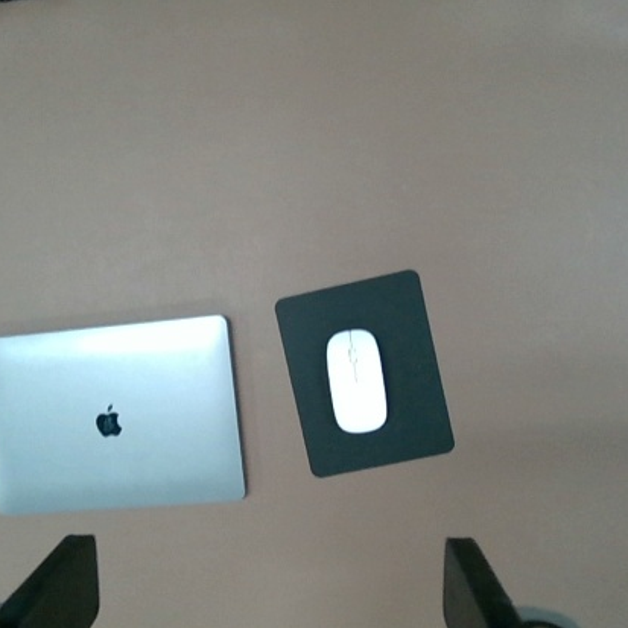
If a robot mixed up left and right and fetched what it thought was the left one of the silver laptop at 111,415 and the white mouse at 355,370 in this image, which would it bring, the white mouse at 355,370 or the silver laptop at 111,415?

The white mouse

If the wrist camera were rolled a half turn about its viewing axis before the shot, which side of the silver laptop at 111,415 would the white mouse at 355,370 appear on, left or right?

Left

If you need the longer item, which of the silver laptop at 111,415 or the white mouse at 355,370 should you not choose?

The white mouse

